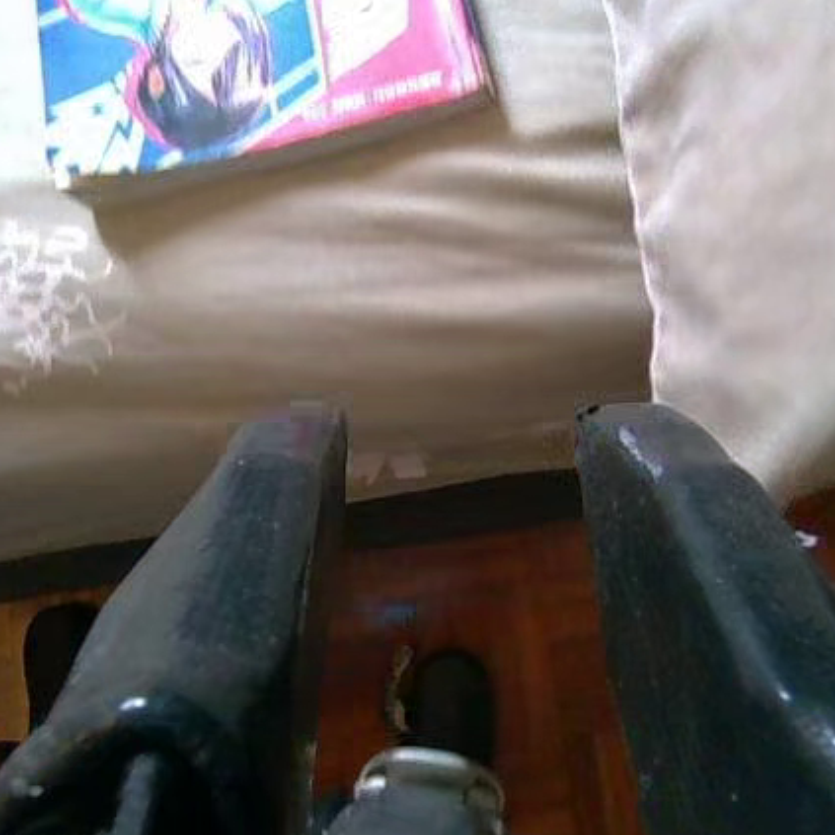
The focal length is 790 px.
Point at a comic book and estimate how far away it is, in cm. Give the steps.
Pixel: (208, 40)
Endpoints: (42, 56), (473, 22)
Apparent size = √((473 − 42)² + (56 − 22)²) = 432 px
Real size ≈ 16.4 cm
Distance = focal length × real size / apparent size = 790 × 16.4 / 432 = 30.0 cm
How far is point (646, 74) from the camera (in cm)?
24.2
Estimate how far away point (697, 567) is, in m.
0.064
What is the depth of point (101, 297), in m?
0.294
